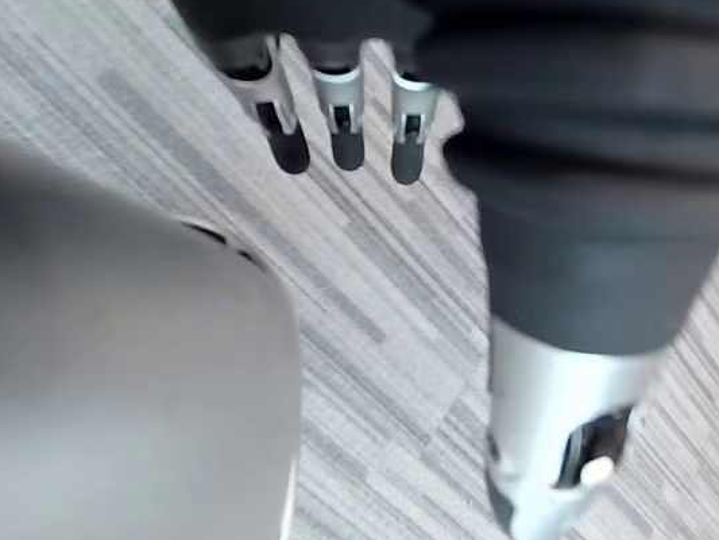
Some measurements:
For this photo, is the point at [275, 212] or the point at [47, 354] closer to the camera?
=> The point at [47, 354] is closer to the camera.
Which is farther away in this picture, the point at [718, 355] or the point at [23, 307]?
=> The point at [718, 355].
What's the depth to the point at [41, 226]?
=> I'd say 12.8 cm.
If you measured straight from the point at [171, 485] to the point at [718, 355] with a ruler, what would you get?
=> Roughly 135.0 cm in a straight line.
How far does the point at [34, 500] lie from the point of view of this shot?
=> Depth: 10.3 cm.
